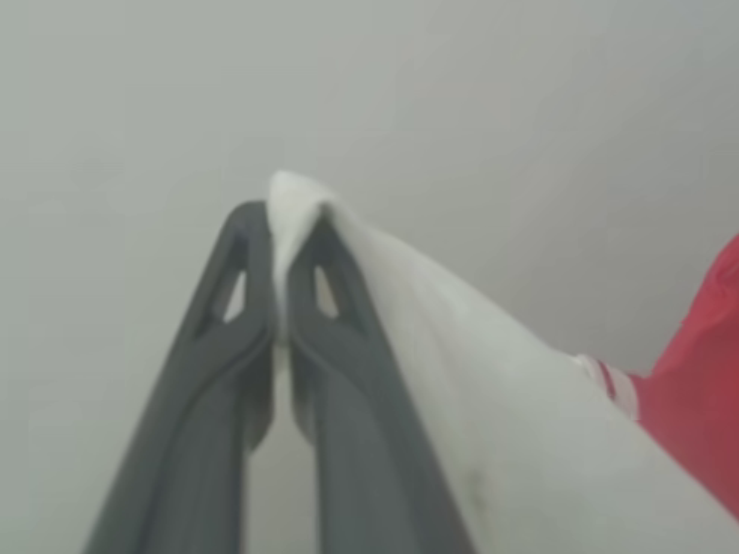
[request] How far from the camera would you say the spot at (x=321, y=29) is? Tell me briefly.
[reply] The spot at (x=321, y=29) sits about 44.3 cm away.
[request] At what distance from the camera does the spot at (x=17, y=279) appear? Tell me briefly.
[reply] Roughly 44.2 cm from the viewpoint.
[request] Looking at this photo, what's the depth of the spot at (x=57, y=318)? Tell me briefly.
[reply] It's 45.8 cm away.
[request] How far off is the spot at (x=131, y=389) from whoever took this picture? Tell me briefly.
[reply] Close to 49.0 cm.
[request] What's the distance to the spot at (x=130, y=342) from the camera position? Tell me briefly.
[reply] Looks like 47.8 cm.
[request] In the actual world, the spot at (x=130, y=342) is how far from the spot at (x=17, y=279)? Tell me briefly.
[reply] approx 8.1 cm
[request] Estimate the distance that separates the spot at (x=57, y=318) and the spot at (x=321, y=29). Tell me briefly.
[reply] It's about 24.6 cm.
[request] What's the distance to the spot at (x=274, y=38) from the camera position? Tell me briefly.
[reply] The spot at (x=274, y=38) sits about 43.8 cm away.
